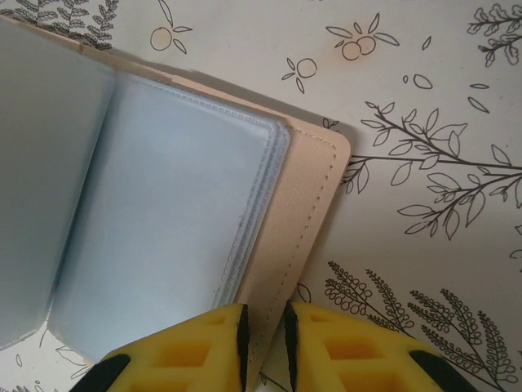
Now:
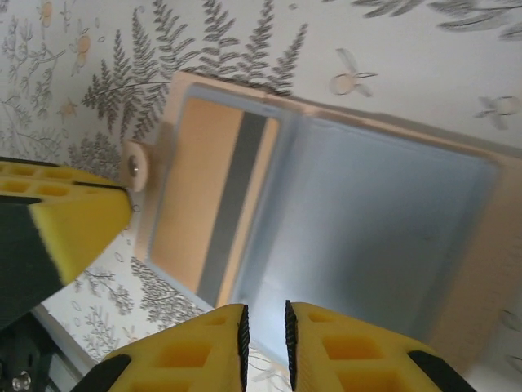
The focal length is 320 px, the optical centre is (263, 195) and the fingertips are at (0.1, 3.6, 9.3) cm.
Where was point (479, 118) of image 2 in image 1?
[284, 81]
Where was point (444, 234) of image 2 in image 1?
[243, 203]
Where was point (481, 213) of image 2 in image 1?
[280, 181]
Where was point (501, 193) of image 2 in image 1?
[294, 160]
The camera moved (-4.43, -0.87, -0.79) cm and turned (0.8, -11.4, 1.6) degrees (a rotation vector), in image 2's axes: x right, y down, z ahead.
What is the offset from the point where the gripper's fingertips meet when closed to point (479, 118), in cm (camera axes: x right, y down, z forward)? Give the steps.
Same point in image 1: (284, 81)
Lens distortion: small
With the camera's turn undone = (284, 81) rotated by (-0.8, 11.4, -1.6) degrees = (346, 81)
Disparity in x = 346 − 479 = -133 px
Pixels from centre = 346 − 263 = 83 px
Depth = (focal length × move right − pixels from centre × move ahead) ÷ disparity = (320 × (-4.43) − 83 × (-0.79)) ÷ (-133) = (-1417.6 − (-65.57)) ÷ (-133) = -1352.03 ÷ (-133) = 10.2 cm
Right of the camera = (x − centre x) × depth ÷ focal length = (479 − 263) × 10.2 ÷ 320 = 6.9 cm
Down from the camera = (y − centre y) × depth ÷ focal length = (118 − 195) × 10.2 ÷ 320 = -2.5 cm
From the fingertips = (right, down, depth) − fingertips = (6.9, -2.5, 10.2) − (0.1, 3.6, 9.3) = (6.8, -6.1, 0.9) cm
Would the fingertips close on that exact spot? no
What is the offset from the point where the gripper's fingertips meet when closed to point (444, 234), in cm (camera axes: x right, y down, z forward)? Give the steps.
Same point in image 1: (243, 203)
Lens distortion: small
With the camera's turn undone = (243, 203) rotated by (-0.8, 11.4, -1.6) degrees = (307, 207)
Disparity in x = 307 − 444 = -137 px
Pixels from centre = 307 − 263 = 44 px
Depth = (focal length × move right − pixels from centre × move ahead) ÷ disparity = (320 × (-4.43) − 44 × (-0.79)) ÷ (-137) = (-1417.6 − (-34.76)) ÷ (-137) = -1382.84 ÷ (-137) = 10.1 cm
Right of the camera = (x − centre x) × depth ÷ focal length = (444 − 263) × 10.1 ÷ 320 = 5.7 cm
Down from the camera = (y − centre y) × depth ÷ focal length = (234 − 195) × 10.1 ÷ 320 = 1.2 cm
From the fingertips = (right, down, depth) − fingertips = (5.7, 1.2, 10.1) − (0.1, 3.6, 9.3) = (5.6, -2.4, 0.8) cm
Would the fingertips close on that exact spot? no
